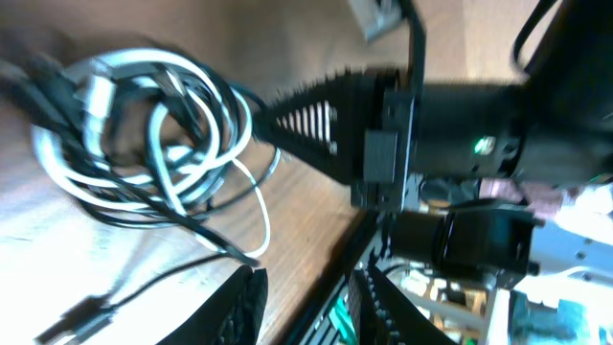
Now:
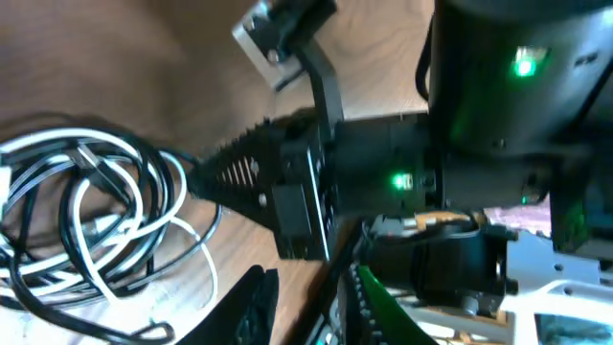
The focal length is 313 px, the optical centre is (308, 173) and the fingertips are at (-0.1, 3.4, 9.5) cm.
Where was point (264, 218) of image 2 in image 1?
[330, 166]
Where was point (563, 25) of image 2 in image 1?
out of view
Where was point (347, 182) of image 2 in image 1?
[428, 138]
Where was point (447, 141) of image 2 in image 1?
[545, 110]
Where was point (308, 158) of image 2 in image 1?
[411, 107]
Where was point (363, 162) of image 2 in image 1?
[449, 118]
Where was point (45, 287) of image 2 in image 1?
[124, 205]
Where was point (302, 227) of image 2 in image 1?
[387, 175]
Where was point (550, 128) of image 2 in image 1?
out of view
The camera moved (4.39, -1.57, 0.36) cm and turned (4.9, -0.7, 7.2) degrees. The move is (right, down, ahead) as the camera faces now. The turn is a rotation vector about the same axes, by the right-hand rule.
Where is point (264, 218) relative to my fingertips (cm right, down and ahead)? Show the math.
Same point in image 1: (330, 166)
Lens distortion: small
With the camera's turn undone = (330, 166) rotated by (-4.9, 0.7, -7.2) degrees = (335, 190)
Parallax in x = 335 - 264 = 71 px
Pixels from centre = 335 - 308 = 27 px
Depth = (focal length · move right - pixels from centre · move ahead) / parallax = (313 · 4.39 - 27 · 0.36) / 71 = (1374.07 - 9.72) / 71 = 1364.35 / 71 = 19.2 cm
Right of the camera = (x - centre x) · depth / focal length = (264 - 308) · 19.2 / 313 = -2.7 cm
Down from the camera = (y - centre y) · depth / focal length = (218 - 173) · 19.2 / 313 = 2.8 cm
From the fingertips = (right, down, depth) - fingertips = (-2.7, 2.8, 19.2) - (-0.1, 3.4, 9.5) = (-2.6, -0.6, 9.7) cm
Between the fingers? no
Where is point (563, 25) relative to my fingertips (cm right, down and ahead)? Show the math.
Same point in image 1: out of view, so can't triangulate
Estimated depth ≈ 7.9 cm
Right of the camera = (x - centre x) · depth / focal length = (563 - 308) · 7.9 / 313 = 6.4 cm
Down from the camera = (y - centre y) · depth / focal length = (25 - 173) · 7.9 / 313 = -3.7 cm
From the fingertips = (right, down, depth) - fingertips = (6.4, -3.7, 7.9) - (-0.1, 3.4, 9.5) = (6.5, -7.1, -1.6) cm
Between the fingers? no
